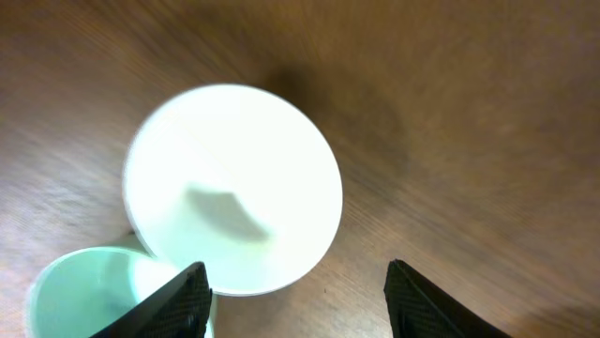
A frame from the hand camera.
Given the spot at pixel (186, 276) and the spot at pixel (506, 173), return the one farther from the camera. Format: JSON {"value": "spot at pixel (506, 173)"}
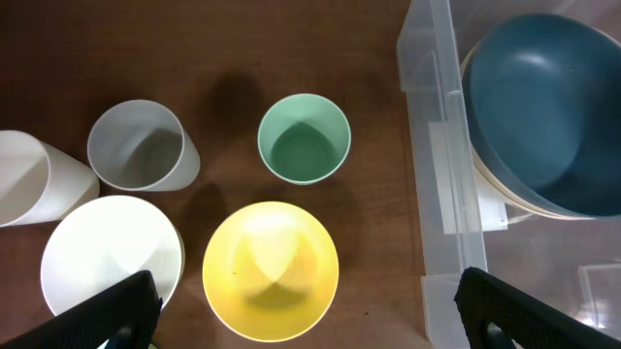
Given the spot at pixel (117, 263) and the spot at pixel (245, 47), return the one farther from the camera. Format: JSON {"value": "spot at pixel (245, 47)"}
